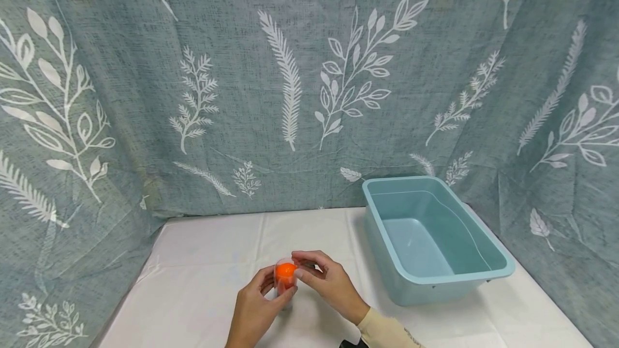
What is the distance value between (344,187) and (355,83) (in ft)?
1.12

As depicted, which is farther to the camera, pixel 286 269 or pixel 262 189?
pixel 262 189

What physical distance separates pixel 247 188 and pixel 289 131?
0.24 m

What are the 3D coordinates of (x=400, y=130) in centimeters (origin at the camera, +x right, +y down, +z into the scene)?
(20.7, -12.4, 62.0)

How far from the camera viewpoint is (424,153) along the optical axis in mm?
683

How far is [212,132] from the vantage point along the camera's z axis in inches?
22.16

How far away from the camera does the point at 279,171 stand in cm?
64.9

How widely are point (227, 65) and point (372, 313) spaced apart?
56.7 centimetres

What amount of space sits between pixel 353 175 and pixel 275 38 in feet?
1.42

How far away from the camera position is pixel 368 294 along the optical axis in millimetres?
565

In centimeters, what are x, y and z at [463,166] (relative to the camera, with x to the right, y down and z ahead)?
(44.4, -2.2, 73.9)

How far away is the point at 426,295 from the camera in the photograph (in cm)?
54.6

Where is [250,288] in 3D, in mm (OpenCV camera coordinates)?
(-122, 224, 417)

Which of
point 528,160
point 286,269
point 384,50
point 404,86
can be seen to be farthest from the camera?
point 528,160

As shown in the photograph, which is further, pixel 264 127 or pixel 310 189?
pixel 310 189

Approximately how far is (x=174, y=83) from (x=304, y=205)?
1.619ft

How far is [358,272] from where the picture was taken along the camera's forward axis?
2.008ft

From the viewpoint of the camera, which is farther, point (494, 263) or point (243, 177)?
point (243, 177)

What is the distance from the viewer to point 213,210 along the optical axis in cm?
72.8

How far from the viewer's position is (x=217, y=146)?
0.59 m

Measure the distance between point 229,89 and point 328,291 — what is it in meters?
0.47

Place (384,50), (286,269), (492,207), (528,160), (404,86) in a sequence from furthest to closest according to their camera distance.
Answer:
(492,207) → (528,160) → (404,86) → (384,50) → (286,269)

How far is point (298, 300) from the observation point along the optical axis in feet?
1.80
